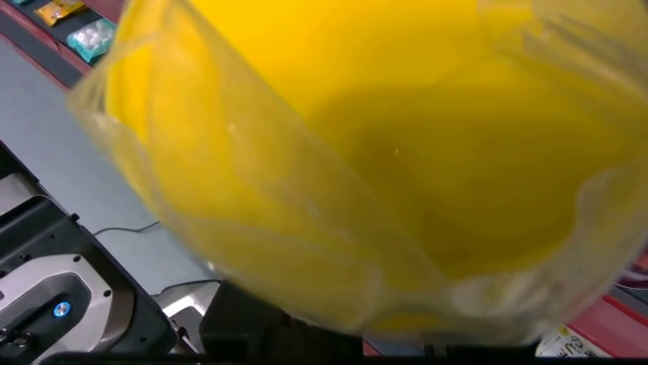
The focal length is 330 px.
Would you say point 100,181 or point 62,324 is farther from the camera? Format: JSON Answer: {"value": "point 100,181"}
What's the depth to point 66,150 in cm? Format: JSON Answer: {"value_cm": 138.8}
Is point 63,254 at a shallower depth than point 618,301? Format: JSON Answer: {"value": false}
